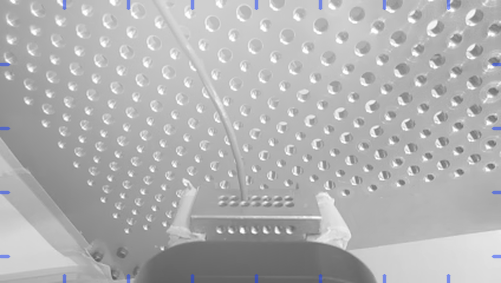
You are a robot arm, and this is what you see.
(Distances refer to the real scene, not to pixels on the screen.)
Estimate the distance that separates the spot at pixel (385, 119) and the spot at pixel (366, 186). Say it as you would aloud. Six centimetres
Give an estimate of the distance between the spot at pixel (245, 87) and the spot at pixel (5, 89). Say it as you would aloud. Seventeen centimetres
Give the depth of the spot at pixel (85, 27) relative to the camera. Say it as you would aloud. Twenty-two centimetres
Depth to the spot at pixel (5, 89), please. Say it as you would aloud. Twenty-five centimetres
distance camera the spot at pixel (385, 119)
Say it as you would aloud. Twenty-four centimetres
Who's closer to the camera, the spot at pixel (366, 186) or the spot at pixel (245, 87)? The spot at pixel (245, 87)
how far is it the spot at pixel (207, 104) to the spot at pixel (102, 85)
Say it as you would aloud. Seven centimetres
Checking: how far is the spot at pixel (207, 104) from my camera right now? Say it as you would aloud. Twenty-four centimetres
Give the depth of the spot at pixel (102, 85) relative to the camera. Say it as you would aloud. Twenty-four centimetres
